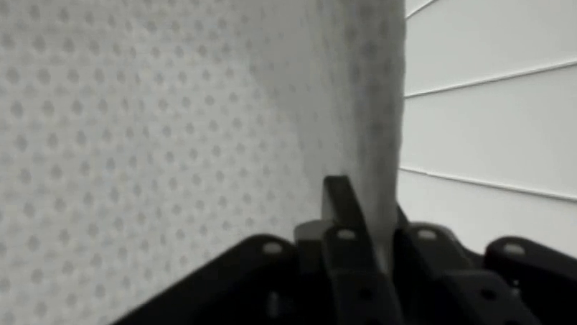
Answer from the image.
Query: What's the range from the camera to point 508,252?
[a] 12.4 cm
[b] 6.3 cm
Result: a
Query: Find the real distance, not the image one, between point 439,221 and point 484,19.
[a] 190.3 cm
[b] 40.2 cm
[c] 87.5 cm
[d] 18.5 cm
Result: d
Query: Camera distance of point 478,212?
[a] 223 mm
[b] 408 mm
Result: b
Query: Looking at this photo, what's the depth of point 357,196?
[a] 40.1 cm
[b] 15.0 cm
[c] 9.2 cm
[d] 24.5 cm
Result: b
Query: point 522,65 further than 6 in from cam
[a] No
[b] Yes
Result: b
